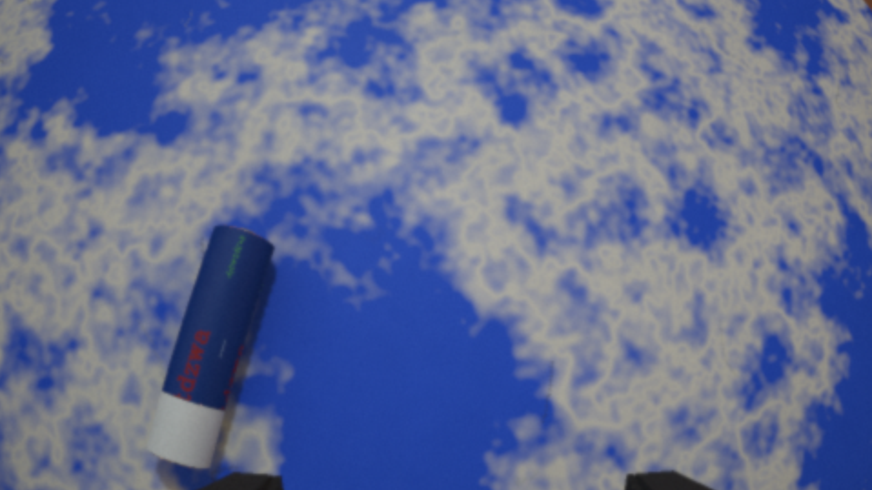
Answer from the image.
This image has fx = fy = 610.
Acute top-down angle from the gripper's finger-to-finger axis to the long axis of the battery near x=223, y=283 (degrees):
75 deg
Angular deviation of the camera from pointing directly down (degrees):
17 deg
